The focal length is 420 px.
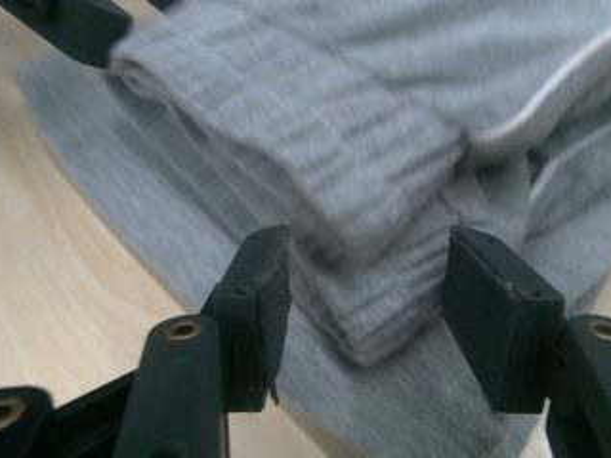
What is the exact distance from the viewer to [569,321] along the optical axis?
0.07m

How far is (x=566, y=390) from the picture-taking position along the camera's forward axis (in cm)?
6.3

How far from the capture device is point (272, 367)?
77 millimetres

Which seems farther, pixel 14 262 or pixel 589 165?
pixel 14 262

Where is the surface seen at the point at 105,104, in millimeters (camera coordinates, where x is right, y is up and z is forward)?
(-90, 57, 192)

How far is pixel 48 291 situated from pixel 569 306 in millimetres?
170

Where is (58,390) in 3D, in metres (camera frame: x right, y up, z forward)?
(-0.079, -0.051, 0.135)

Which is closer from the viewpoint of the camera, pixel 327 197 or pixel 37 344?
pixel 327 197

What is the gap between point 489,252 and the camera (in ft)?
0.27

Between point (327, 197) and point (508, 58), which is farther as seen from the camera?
point (508, 58)

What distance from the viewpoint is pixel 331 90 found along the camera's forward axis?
0.11 metres

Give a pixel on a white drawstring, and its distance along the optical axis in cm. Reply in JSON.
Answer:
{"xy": [543, 102], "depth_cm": 10.4}

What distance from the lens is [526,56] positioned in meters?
0.12

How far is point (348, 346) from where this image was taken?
0.10 m

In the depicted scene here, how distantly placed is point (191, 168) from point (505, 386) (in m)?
0.13

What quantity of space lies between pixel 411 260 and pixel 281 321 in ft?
0.13

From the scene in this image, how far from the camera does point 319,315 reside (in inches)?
4.37

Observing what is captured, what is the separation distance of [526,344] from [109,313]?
130mm
